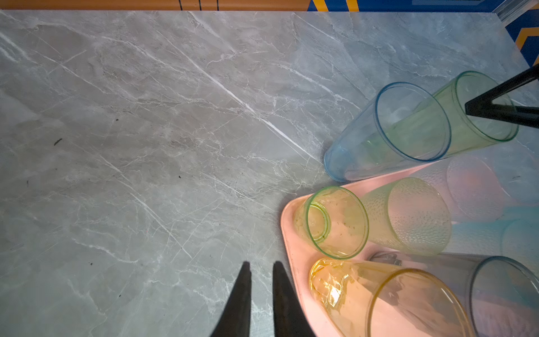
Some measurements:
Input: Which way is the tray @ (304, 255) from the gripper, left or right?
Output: right
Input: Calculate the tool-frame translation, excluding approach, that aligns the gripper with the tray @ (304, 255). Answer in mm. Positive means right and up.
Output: (57, -139)
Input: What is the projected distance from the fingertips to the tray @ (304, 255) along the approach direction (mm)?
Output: 122
